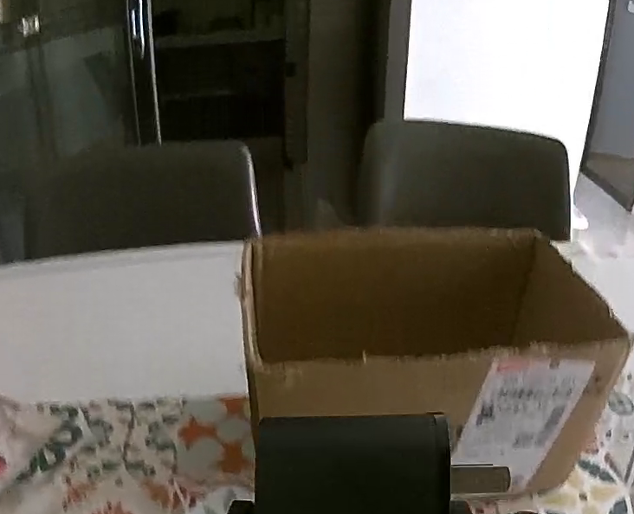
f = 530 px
Query: i need the depth for the bench at pixel x=113, y=311
A rough figure will do.
Result: 588 millimeters.
Query: How much further away from here is the spot at x=488, y=22 than the patterned cloth at pixel x=77, y=511? A rough figure will do.
Result: 1025 millimeters.
Query: Need depth of the spot at x=361, y=463 from the camera. A rough figure will do.
Result: 104 millimeters.
Query: Which has the lower depth value, the spot at x=628, y=125 or the spot at x=611, y=350?
Result: The spot at x=611, y=350.
Query: What depth would a depth sensor at the camera report for the spot at x=220, y=358? A rough figure will do.
Result: 511 millimeters.
